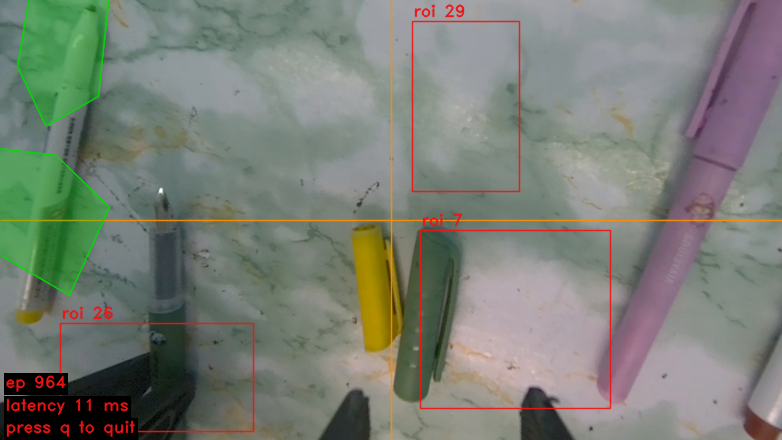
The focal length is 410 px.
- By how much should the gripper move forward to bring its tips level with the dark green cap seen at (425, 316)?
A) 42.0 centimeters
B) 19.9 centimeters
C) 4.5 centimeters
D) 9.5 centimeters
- C
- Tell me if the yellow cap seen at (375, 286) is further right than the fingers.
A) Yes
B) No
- B
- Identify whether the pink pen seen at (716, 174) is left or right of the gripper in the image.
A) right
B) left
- A
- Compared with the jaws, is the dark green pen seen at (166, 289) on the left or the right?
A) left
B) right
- A
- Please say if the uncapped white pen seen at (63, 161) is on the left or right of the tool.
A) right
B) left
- B
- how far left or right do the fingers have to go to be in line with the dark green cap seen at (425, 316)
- 0.4 centimeters left
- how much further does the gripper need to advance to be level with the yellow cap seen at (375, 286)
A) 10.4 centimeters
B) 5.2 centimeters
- B
